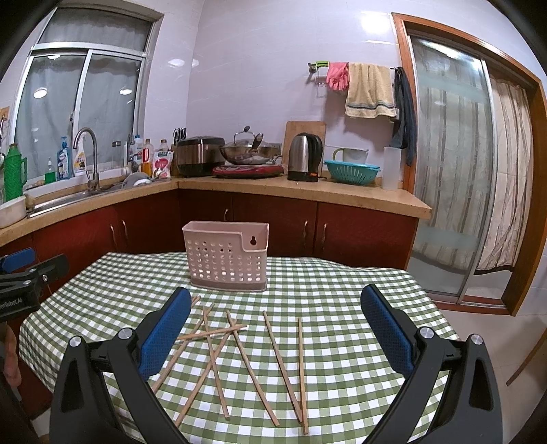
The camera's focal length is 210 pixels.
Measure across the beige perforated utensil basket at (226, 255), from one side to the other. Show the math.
Physical size ≈ 15.4 cm
Edge pixels: (223, 288), (225, 222)
Apparent size = √((225 − 223)² + (288 − 222)²) = 66 px
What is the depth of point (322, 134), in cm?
113.0
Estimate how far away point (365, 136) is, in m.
1.06
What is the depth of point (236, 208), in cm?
87.7
